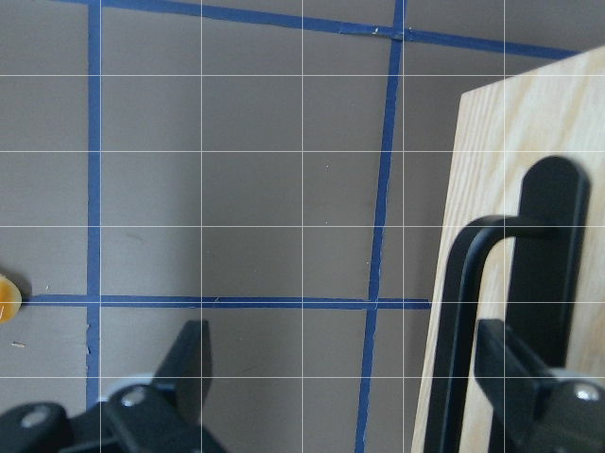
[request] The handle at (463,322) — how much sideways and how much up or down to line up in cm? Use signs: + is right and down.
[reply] (+3.8, -1.1)
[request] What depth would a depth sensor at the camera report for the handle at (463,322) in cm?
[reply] 14.0
